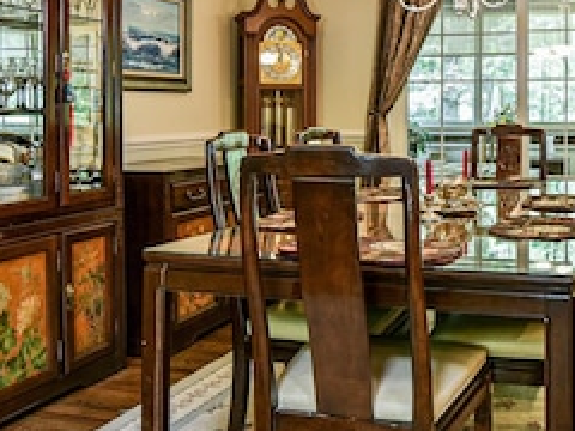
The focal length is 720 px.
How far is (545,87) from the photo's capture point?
4419mm

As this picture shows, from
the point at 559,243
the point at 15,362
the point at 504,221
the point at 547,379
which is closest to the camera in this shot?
the point at 547,379

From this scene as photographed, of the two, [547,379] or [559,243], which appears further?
[559,243]

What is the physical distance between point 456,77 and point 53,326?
2.83 m

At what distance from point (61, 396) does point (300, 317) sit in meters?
1.36

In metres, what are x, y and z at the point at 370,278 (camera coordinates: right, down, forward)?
(0.21, 0.15, 1.77)

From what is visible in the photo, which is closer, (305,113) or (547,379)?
(547,379)

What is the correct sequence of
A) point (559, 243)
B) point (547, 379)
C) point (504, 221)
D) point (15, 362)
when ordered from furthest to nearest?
point (15, 362), point (504, 221), point (559, 243), point (547, 379)

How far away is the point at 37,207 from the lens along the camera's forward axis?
10.2 feet

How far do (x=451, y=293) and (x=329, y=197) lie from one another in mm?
382

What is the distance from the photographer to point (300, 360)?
6.44 ft

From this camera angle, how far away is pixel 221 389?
3.28 m

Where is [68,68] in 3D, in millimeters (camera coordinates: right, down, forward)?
(-866, -623, 3194)

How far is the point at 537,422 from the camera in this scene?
2.63m

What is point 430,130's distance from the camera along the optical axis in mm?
4874

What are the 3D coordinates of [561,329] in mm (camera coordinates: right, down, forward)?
(615, 260, 1580)

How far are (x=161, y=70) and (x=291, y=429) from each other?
2896 millimetres

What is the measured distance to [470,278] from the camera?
5.44 ft

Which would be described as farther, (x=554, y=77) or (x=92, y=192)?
(x=554, y=77)

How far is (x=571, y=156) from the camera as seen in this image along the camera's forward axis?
444 cm

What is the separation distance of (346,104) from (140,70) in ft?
4.87

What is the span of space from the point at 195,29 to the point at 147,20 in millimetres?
430

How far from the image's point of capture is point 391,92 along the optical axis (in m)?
4.81
